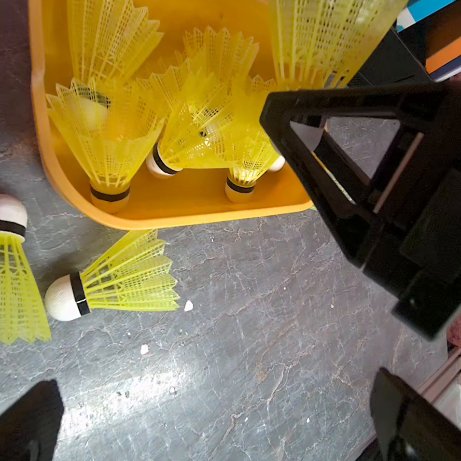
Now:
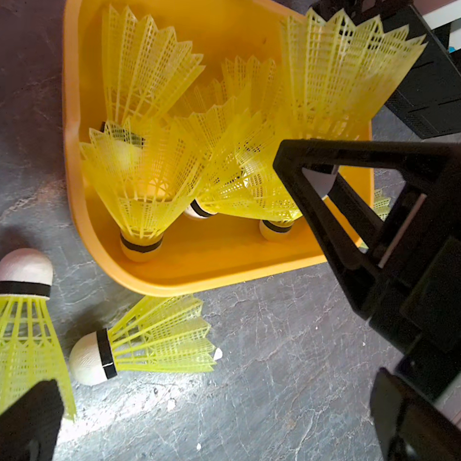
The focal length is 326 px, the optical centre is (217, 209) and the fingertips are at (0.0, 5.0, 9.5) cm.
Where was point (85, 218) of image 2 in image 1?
[55, 164]
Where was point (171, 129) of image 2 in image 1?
[132, 88]
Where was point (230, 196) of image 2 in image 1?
[194, 153]
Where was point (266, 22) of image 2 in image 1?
out of view
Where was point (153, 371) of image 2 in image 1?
[124, 310]
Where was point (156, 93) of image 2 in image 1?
[117, 55]
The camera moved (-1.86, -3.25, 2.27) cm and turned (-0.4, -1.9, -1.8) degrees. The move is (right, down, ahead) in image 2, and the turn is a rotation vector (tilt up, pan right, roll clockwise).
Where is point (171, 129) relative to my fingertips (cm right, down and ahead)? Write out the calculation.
Same point in image 1: (132, 88)
Lens distortion: small, but non-square pixels can throw off triangulation
Depth by eye ~ 18.7 cm
Right of the camera ~ -2.7 cm
Down from the camera ~ -4.3 cm
Offset = (right, down, depth) - fingertips = (-2.7, -4.3, 18.7) - (0.0, 5.0, 9.5) = (-2.7, -9.3, 9.2) cm
Between the fingers? no
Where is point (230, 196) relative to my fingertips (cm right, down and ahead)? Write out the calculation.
Same point in image 1: (194, 153)
Lens distortion: small, but non-square pixels can throw off triangulation
Depth by eye ~ 19.1 cm
Right of the camera = (x - centre x) * depth / focal length = (230 - 217) * 19.1 / 326 = 0.8 cm
Down from the camera = (y - centre y) * depth / focal length = (196 - 209) * 19.1 / 326 = -0.8 cm
Offset = (right, down, depth) - fingertips = (0.8, -0.8, 19.1) - (0.0, 5.0, 9.5) = (0.8, -5.8, 9.6) cm
Between the fingers? no
